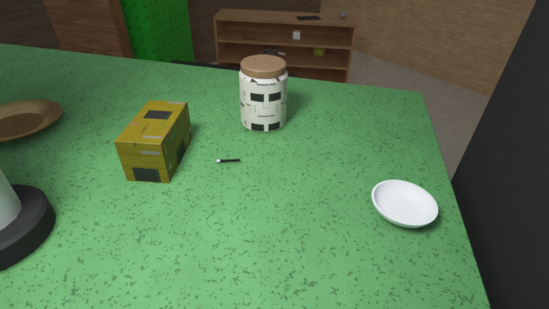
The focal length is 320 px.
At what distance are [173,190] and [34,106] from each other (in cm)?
39.7

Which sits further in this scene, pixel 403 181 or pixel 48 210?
pixel 403 181

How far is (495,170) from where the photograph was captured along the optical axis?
2.157 ft

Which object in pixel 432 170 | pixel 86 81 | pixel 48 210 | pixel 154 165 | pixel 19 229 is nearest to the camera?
pixel 19 229

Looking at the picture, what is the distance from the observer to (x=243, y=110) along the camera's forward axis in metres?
0.574

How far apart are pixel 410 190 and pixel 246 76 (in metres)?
0.314

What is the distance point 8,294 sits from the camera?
1.081 ft

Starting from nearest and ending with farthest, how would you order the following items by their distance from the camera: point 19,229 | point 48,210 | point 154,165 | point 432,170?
point 19,229
point 48,210
point 154,165
point 432,170

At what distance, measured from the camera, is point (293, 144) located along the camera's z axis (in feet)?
1.835

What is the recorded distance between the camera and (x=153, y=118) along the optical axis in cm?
48.1

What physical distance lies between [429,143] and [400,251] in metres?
0.268

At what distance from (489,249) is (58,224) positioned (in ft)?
2.455

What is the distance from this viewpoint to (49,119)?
58.7 centimetres

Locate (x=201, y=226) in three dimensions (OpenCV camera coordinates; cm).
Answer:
(-9.4, 9.3, 40.8)

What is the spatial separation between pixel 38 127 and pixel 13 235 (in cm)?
29.0

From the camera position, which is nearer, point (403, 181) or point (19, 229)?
point (19, 229)

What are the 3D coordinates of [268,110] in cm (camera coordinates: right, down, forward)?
(-1.0, -7.8, 55.5)

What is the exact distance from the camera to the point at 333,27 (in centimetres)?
211.6

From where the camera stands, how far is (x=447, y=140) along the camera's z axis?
212.7 centimetres

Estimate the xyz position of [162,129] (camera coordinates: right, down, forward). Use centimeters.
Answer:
(-16.2, -3.6, 45.7)

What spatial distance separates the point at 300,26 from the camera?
2135 mm

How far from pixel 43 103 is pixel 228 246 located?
0.518m

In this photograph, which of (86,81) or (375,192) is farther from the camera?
(86,81)
